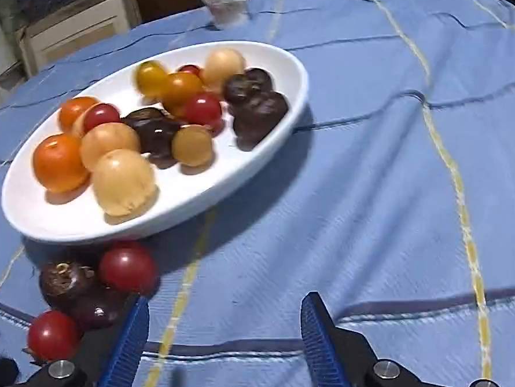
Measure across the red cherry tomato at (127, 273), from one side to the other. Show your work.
True span ≈ 2.4 cm
Edges: (125, 291), (132, 245)
Apparent span = √((132 − 125)² + (291 − 245)²) = 47 px
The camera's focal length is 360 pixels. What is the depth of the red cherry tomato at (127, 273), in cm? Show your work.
Depth = focal length × true span / apparent span = 360 × 2.4 / 47 = 18.4 cm
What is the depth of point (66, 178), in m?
0.244
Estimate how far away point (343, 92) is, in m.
0.267
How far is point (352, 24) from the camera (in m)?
0.370
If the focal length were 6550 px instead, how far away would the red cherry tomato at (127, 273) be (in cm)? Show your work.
Depth = focal length × true span / apparent span = 6550 × 2.4 / 47 = 334.5 cm
